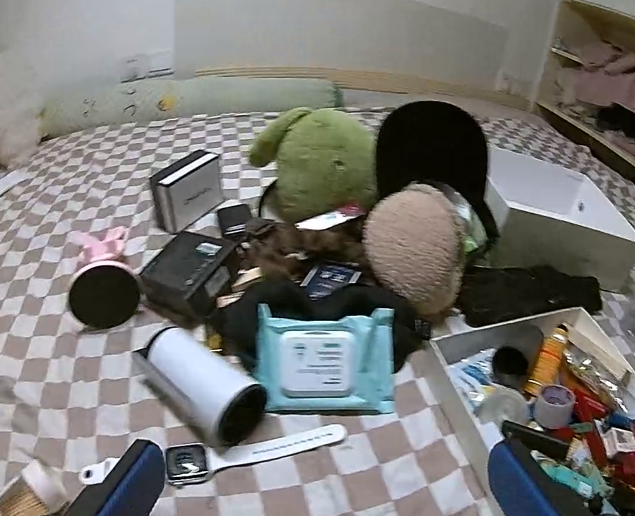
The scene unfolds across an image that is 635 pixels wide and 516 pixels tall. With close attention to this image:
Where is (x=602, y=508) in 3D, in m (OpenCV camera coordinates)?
(0.272, 0.218, 0.232)

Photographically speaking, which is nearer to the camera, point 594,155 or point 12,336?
point 12,336

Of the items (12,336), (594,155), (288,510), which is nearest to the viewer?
(288,510)

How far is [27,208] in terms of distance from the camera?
2.033 ft

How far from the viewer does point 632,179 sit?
104.3 centimetres

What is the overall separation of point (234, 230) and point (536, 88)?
5.014ft

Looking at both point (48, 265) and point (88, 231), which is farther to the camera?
point (88, 231)

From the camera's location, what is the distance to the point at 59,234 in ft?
1.852

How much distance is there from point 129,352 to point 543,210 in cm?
83.8

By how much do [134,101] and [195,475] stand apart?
1.033 metres

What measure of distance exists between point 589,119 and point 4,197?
6.185ft

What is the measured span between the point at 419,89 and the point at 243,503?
4.606ft

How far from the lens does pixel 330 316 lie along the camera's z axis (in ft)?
1.341

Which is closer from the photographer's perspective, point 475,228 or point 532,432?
point 532,432

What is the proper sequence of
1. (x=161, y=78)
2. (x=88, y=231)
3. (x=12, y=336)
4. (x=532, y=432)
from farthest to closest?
1. (x=161, y=78)
2. (x=88, y=231)
3. (x=12, y=336)
4. (x=532, y=432)

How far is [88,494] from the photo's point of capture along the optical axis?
0.069 meters

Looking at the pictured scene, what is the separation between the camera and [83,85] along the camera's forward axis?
98.5 centimetres

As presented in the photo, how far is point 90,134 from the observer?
0.907 meters

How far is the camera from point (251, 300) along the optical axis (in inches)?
16.40

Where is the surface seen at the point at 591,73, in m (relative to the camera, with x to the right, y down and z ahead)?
(1.004, -0.761, 1.076)

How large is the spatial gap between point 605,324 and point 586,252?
0.121 meters

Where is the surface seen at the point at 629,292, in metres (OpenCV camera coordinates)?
(0.609, 0.033, 0.581)

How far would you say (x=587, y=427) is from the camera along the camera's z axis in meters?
0.305
